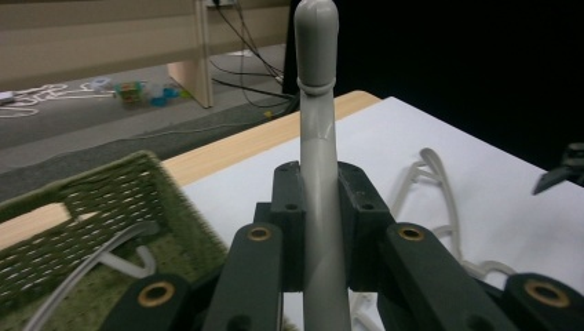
Prompt: I'm trying to figure out if the point at (x=135, y=232) or the point at (x=343, y=208) is closer to the camera. Which?
Response: point at (x=343, y=208)

Prompt: What's the depth to the basket near (x=103, y=200) (centimeters)?
Response: 31.6

Prompt: What's farther from the viewpoint: the point at (x=389, y=120) or the point at (x=46, y=102)?
Response: point at (x=46, y=102)

Prompt: Pick the farther one: the point at (x=172, y=98) or the point at (x=226, y=186).
Response: point at (x=172, y=98)

Prompt: What's the depth of the point at (x=427, y=77) in this frame (centimeters)?
Response: 112.1

Prompt: Please estimate how far the point at (x=226, y=186) lies from the basket near (x=103, y=200). In centimeters, please.
Response: 17.5

